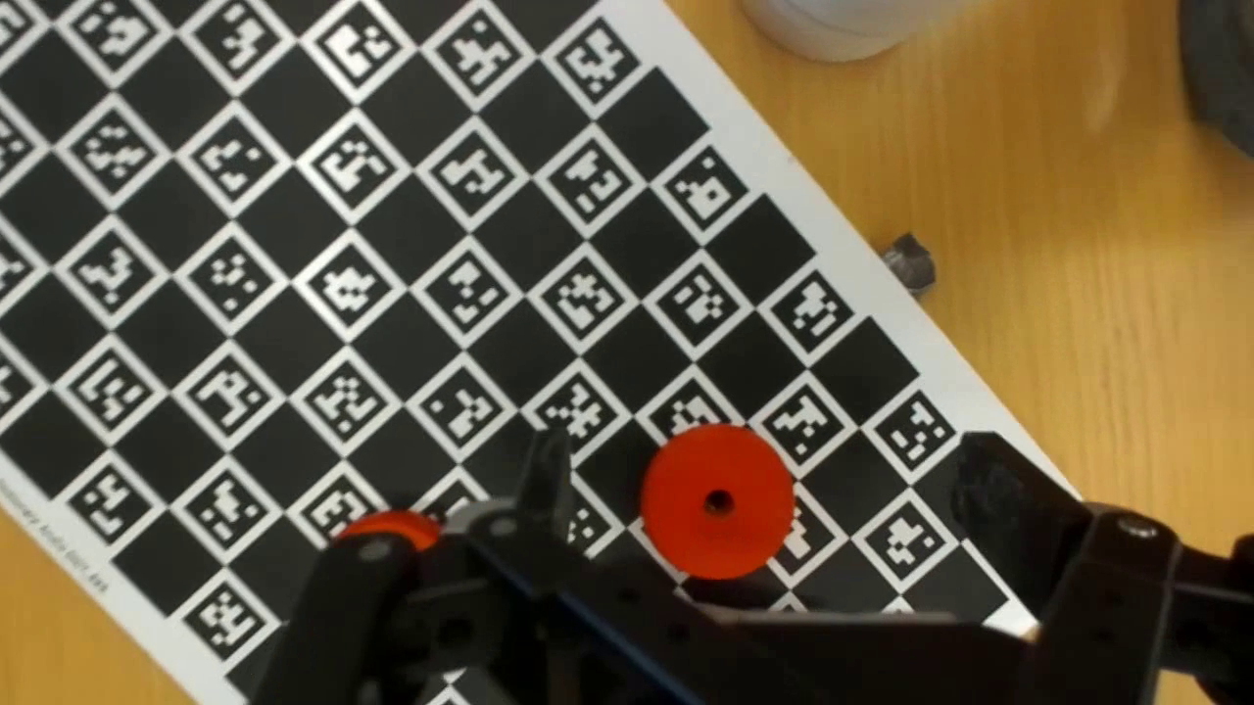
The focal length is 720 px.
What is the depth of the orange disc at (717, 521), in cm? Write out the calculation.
Actual size ≈ 3.6 cm
Endpoints: (717, 425), (717, 579)
Apparent size = 579 - 425 = 154 px
Depth = focal length * actual size / apparent size = 720 * 3.6 / 154 = 16.8 cm
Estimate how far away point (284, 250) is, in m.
0.172
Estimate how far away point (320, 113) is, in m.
0.170
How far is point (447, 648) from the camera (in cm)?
11.3
